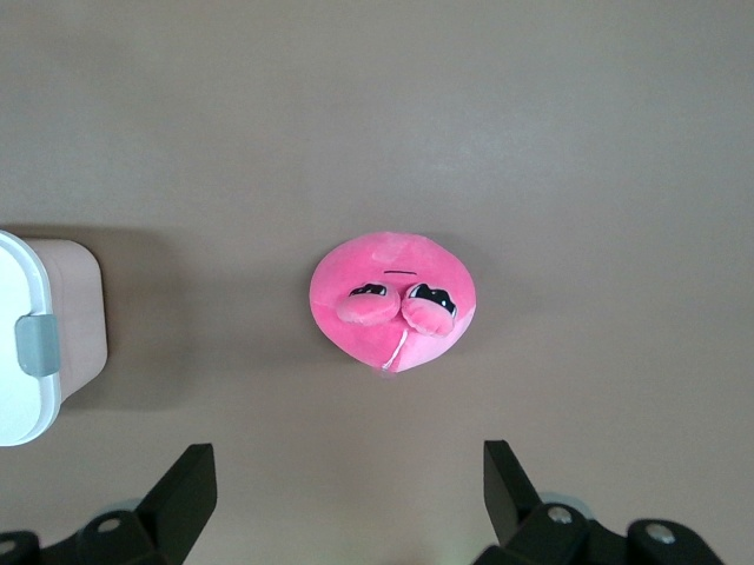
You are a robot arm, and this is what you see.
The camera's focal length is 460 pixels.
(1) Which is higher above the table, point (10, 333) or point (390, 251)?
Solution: It's point (10, 333).
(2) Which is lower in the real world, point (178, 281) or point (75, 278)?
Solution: Point (178, 281) is lower.
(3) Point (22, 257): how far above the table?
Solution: It's 14.3 centimetres up.
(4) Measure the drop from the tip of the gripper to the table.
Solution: The drop is 44.3 centimetres.
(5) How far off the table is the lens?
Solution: The camera is at 59.3 centimetres.
